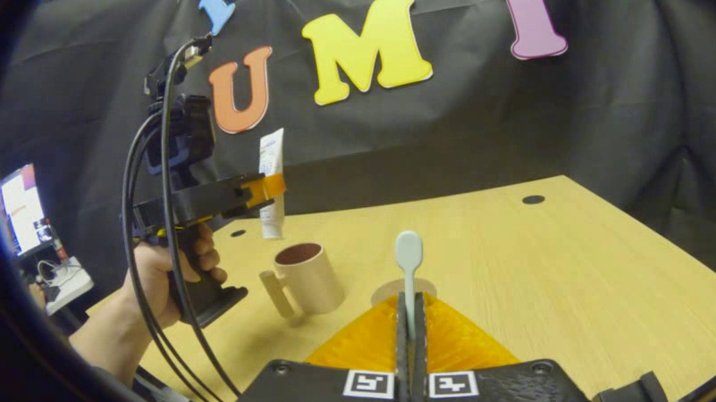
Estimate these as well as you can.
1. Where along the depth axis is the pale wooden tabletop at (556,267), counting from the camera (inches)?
12.2 in
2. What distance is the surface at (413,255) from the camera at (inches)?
5.5 in
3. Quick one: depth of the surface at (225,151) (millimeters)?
995 mm
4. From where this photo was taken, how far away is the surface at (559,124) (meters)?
0.550 m
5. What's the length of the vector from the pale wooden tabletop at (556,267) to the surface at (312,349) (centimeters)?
33.5 cm
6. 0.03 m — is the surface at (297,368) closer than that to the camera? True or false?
false
